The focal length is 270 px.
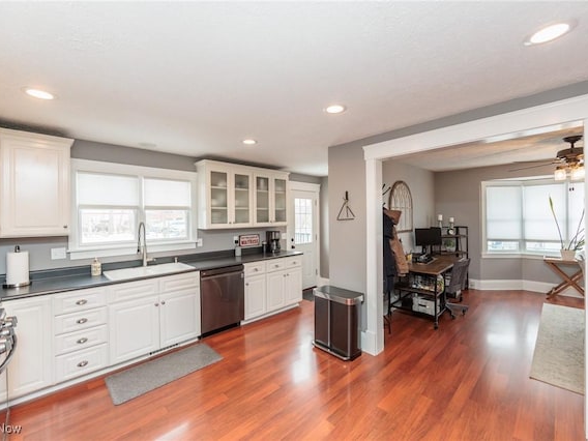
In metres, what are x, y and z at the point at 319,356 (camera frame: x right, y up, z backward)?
(0.28, -1.51, -3.03)

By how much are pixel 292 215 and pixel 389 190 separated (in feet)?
6.25

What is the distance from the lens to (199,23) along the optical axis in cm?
122

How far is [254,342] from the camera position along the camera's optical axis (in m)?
3.39

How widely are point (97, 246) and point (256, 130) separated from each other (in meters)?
2.25

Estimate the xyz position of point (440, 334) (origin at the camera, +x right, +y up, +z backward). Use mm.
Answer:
(1889, -1476, -3521)

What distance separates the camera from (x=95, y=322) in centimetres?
261

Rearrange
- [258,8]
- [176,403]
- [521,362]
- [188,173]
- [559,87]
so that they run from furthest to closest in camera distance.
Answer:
[188,173]
[521,362]
[176,403]
[559,87]
[258,8]

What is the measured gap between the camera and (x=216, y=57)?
4.88 feet

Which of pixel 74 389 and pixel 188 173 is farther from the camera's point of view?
pixel 188 173

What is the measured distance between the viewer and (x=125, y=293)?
2.80 m

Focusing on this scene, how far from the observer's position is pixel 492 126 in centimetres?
218

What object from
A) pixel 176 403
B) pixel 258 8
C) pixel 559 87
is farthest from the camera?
pixel 176 403

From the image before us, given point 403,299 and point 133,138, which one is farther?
point 403,299

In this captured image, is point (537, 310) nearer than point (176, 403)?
No

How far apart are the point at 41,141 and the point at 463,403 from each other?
4.41m

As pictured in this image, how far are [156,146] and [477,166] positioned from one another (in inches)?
223

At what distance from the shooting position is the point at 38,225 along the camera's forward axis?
260cm

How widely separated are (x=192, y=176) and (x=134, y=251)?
125 centimetres

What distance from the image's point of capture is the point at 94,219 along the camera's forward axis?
3169 millimetres

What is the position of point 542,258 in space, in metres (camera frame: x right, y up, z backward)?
(4.74, -0.72, -5.20)

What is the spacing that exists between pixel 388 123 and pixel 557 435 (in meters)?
2.70

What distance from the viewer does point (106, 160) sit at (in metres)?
3.21
